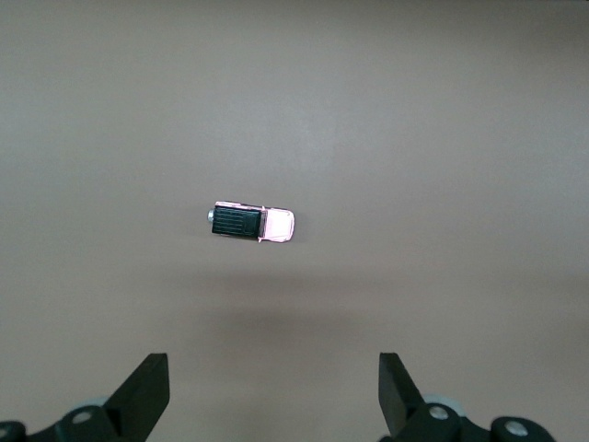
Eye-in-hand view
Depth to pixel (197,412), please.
24.0 inches
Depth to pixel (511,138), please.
22.6 inches
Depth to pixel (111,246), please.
22.9 inches
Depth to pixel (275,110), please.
22.2 inches
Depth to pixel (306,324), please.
23.6 inches
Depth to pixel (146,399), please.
5.1 inches
